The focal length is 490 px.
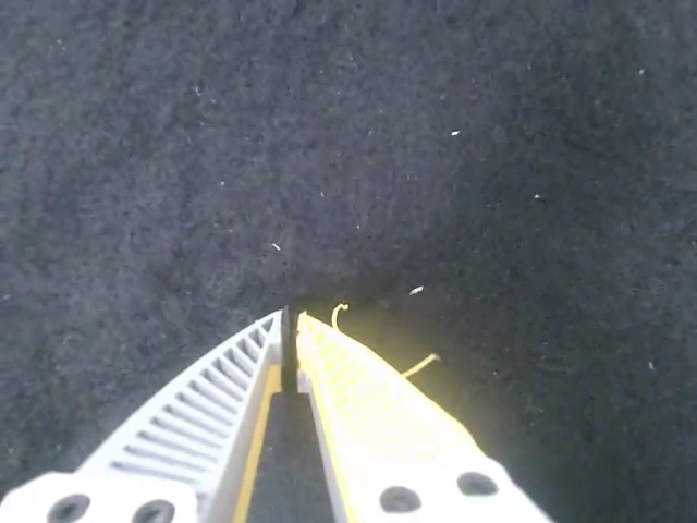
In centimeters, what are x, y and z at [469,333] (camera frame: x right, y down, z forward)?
(3.6, 2.2, 13.5)

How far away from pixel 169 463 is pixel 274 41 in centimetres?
11.1

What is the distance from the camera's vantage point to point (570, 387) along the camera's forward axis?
0.135m

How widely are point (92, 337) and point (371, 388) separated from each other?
0.080 meters

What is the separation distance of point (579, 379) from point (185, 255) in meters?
0.112

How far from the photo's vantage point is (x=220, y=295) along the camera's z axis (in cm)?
13.4

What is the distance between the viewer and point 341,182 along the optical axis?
0.451 feet

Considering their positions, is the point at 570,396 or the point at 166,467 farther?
the point at 570,396

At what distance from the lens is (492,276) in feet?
0.448

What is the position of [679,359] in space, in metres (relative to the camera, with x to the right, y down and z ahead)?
(0.094, 0.029, 0.136)

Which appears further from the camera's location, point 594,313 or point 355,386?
point 594,313

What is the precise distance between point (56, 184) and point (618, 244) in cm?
15.5

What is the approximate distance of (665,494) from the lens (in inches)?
5.24

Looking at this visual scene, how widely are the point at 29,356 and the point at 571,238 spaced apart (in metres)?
0.150

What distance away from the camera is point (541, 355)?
135 mm

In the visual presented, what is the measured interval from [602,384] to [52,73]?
6.82 inches

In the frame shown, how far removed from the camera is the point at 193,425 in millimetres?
89

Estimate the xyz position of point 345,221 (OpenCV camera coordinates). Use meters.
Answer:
(0.003, -0.009, 0.137)

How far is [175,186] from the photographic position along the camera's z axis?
0.136 meters

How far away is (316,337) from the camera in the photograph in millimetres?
116

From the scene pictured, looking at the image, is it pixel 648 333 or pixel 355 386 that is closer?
pixel 355 386
